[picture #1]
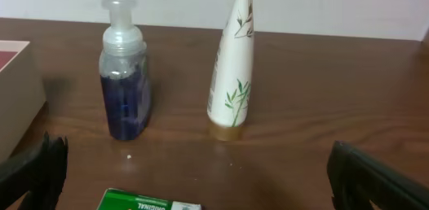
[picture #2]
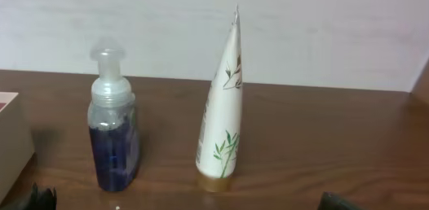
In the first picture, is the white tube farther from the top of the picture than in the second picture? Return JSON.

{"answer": "no"}

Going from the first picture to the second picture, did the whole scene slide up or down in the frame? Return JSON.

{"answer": "down"}

